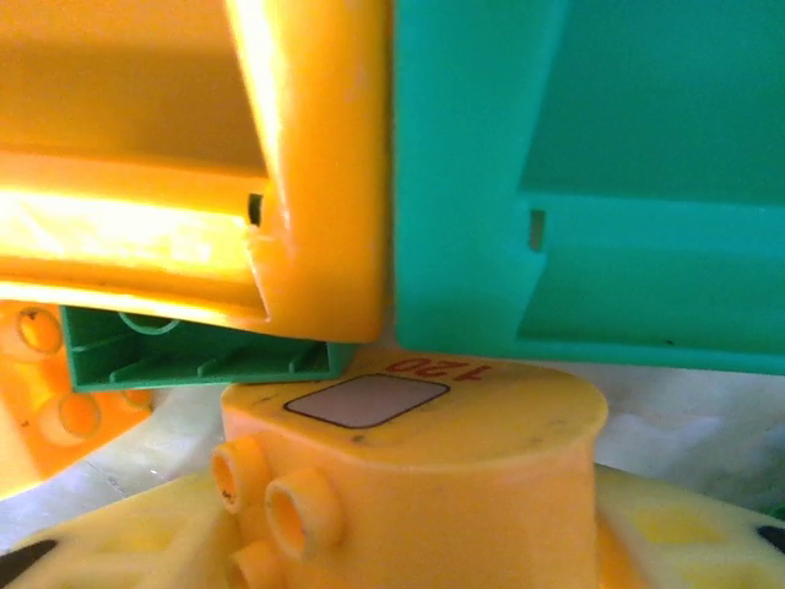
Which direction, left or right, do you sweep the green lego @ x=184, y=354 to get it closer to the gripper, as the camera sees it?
Right
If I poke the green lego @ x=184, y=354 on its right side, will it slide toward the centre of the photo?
No
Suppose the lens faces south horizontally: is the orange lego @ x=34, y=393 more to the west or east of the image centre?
East
